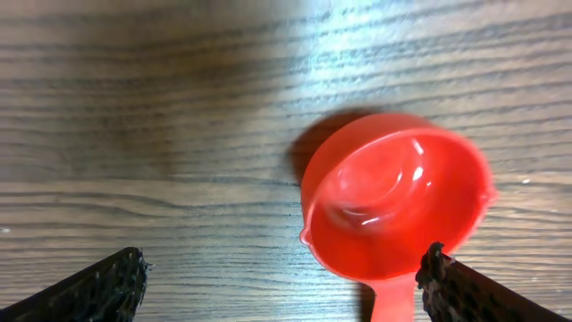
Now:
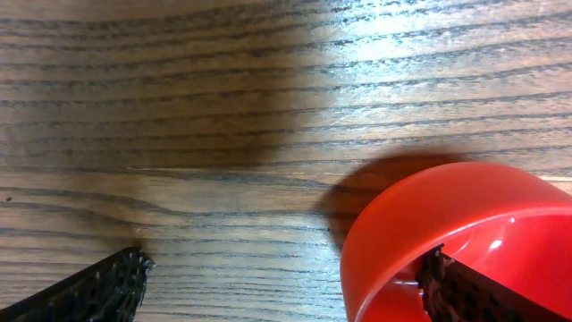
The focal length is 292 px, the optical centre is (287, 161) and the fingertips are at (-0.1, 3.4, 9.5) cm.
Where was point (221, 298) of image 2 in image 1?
[213, 270]
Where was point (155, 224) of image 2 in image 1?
[163, 215]
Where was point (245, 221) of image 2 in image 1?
[229, 211]
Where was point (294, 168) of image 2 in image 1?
[263, 172]
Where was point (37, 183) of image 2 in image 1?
[77, 188]
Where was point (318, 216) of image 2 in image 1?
[282, 205]
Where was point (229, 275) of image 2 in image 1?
[218, 252]
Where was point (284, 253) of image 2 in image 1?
[258, 234]
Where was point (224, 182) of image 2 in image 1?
[213, 184]
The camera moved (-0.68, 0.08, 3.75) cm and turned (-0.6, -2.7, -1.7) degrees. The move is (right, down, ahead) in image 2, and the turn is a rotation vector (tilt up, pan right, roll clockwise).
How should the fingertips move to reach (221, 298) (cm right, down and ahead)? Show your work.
In image 1: (213, 270)
Lens distortion: small
With the camera's turn undone = (213, 270) rotated by (0.6, 2.7, 1.7) degrees = (225, 263)
Parallax in y = 263 - 298 = -35 px
Pixels from centre = 263 - 161 = 102 px
Depth = (focal length * move down - pixels from centre * move ahead) / parallax = (292 * 0.08 - 102 * 3.75) / (-35) = (23.36 - 382.5) / (-35) = -359.14 / (-35) = 10.3 cm
Right of the camera = (x - centre x) * depth / focal length = (221 - 287) * 10.3 / 292 = -2.3 cm
Down from the camera = (y - centre y) * depth / focal length = (298 - 161) * 10.3 / 292 = 4.8 cm
Offset = (right, down, depth) - fingertips = (-2.3, 4.8, 10.3) - (-0.1, 3.4, 9.5) = (-2.2, 1.4, 0.8) cm
If I closed now, would that point be between the fingertips? maybe
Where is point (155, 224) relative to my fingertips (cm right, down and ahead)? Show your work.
In image 1: (163, 215)
Lens distortion: small
With the camera's turn undone = (163, 215) rotated by (0.6, 2.7, 1.7) degrees = (178, 207)
Parallax in x = 178 - 155 = 23 px
Pixels from centre = 178 - 287 = -109 px
Depth = (focal length * move right - pixels from centre * move ahead) / parallax = (292 * (-0.68) - (-109) * 3.75) / 23 = (-198.56 - (-408.75)) / 23 = 210.19 / 23 = 9.1 cm
Right of the camera = (x - centre x) * depth / focal length = (155 - 287) * 9.1 / 292 = -4.1 cm
Down from the camera = (y - centre y) * depth / focal length = (224 - 161) * 9.1 / 292 = 2.0 cm
Offset = (right, down, depth) - fingertips = (-4.1, 2.0, 9.1) - (-0.1, 3.4, 9.5) = (-4.0, -1.4, -0.4) cm
If I closed now, would that point be between the fingertips? maybe
